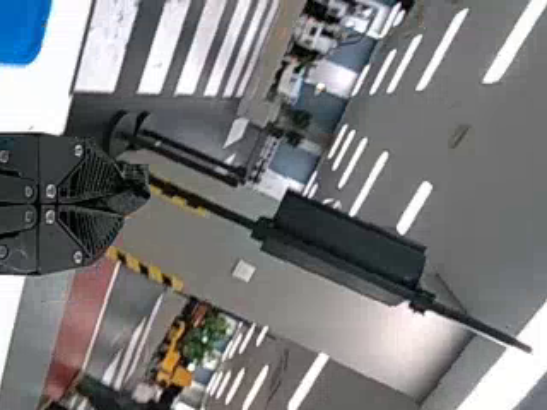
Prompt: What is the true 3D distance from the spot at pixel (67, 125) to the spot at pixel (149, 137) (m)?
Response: 0.88 m.

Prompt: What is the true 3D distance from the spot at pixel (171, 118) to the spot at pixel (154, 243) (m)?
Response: 1.29 m.

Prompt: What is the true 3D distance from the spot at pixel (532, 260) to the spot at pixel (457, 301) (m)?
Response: 0.61 m.

